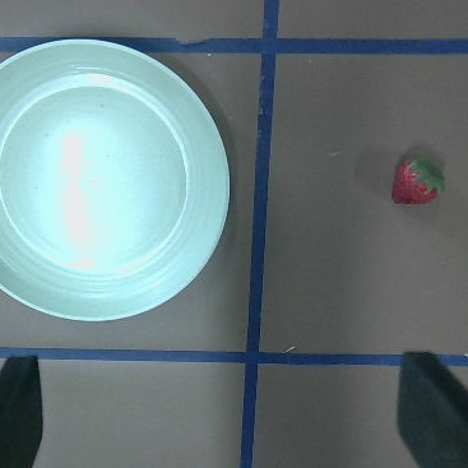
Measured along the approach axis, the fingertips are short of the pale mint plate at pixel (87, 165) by 27.4 centimetres.
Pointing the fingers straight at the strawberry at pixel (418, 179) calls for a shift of 14.5 centimetres right and 1.6 centimetres up.
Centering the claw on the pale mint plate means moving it 8.1 centimetres left and 2.3 centimetres up.
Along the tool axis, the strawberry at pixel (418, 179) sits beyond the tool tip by 25.0 centimetres.
